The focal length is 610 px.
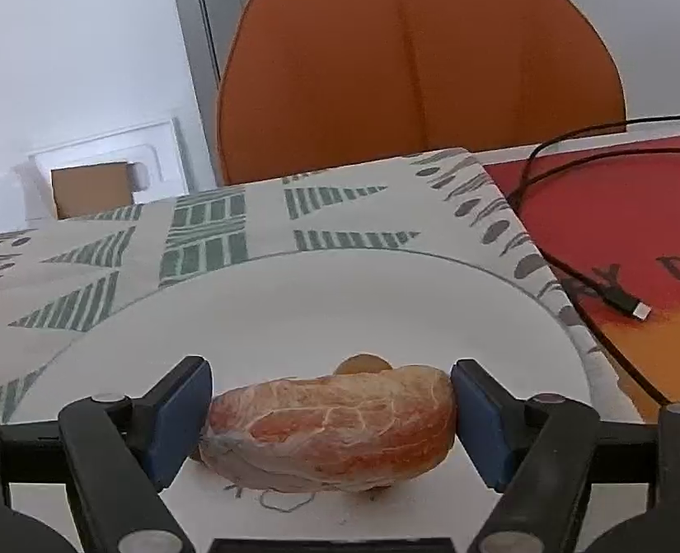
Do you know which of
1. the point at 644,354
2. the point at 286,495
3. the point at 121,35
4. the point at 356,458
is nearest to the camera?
the point at 356,458

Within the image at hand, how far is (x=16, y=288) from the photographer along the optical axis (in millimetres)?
394

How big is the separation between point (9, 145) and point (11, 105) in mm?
122

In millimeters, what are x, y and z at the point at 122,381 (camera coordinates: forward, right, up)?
(249, -92, -46)

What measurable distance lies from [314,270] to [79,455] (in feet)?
0.70

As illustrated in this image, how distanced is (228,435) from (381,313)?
15.1 centimetres

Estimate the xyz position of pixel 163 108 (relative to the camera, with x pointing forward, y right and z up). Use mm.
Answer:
(1632, -495, 466)

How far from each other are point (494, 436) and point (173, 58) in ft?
5.47

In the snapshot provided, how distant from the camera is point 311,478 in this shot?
118 mm

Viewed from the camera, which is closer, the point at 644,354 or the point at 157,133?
the point at 644,354

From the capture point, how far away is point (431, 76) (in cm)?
72.6

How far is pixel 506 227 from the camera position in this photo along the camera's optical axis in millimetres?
330

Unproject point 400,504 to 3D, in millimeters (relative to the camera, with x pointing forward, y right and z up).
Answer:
(196, 20, -77)

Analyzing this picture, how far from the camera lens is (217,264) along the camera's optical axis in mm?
374

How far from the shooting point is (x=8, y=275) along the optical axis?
415 millimetres

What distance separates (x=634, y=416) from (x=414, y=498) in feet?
0.26

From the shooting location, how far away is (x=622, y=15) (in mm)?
1013

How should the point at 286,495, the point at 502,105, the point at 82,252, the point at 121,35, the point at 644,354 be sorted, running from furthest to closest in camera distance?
the point at 121,35
the point at 502,105
the point at 82,252
the point at 644,354
the point at 286,495

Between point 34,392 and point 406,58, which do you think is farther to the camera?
point 406,58

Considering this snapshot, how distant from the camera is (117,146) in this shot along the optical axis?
5.404 ft

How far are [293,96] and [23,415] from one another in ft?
1.76

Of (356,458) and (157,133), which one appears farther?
(157,133)

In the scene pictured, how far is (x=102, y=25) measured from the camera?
1.50 meters
